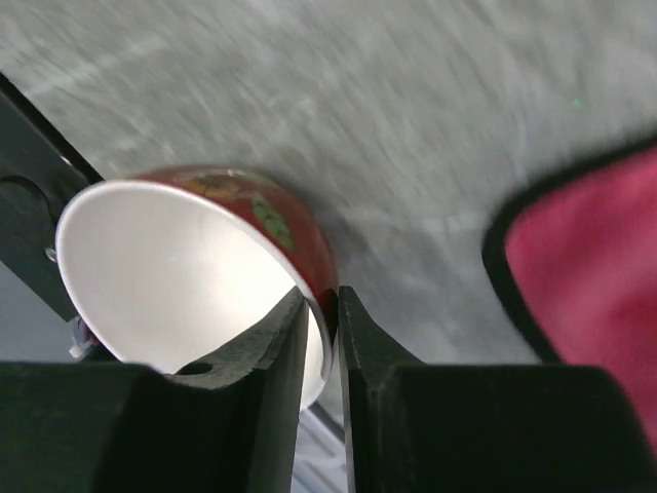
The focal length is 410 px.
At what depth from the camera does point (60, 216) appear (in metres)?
0.235

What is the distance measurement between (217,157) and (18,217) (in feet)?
0.513

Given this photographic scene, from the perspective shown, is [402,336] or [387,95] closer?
[387,95]

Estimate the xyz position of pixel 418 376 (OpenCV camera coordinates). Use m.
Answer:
(0.007, 0.011, 0.034)

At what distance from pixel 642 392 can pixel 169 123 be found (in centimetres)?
24.2

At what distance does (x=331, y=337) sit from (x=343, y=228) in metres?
0.063

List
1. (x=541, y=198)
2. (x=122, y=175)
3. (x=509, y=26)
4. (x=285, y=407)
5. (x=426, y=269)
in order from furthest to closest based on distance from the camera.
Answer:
(x=122, y=175), (x=426, y=269), (x=541, y=198), (x=509, y=26), (x=285, y=407)

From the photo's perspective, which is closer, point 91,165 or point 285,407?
point 285,407

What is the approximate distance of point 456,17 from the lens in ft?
0.432

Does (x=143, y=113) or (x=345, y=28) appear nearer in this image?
(x=345, y=28)

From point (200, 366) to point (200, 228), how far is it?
4.91 inches

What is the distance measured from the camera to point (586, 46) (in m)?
0.126

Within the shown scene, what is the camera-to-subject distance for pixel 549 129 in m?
0.141

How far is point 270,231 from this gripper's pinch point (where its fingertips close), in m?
0.035

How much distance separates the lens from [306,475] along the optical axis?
12.40 inches

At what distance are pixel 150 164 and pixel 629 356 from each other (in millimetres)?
235

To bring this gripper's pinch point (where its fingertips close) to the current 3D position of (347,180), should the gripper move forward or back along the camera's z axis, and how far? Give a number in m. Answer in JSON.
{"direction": "forward", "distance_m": 0.025}

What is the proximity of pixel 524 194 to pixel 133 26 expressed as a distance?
0.561 feet

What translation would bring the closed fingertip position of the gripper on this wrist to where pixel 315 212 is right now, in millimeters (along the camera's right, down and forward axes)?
(-4, -33, 38)

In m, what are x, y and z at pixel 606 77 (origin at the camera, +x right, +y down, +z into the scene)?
(0.087, -0.054, 0.128)

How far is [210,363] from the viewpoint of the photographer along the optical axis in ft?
0.255

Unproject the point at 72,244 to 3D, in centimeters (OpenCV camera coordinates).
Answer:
(-10.2, 0.0, 15.5)

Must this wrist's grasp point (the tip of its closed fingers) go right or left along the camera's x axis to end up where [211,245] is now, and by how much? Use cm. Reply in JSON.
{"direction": "left", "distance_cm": 5.5}

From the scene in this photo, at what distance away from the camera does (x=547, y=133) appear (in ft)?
0.465

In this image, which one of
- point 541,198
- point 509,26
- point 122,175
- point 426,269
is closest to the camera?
point 509,26

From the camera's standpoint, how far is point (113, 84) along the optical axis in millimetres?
183

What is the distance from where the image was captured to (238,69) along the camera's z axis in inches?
6.39
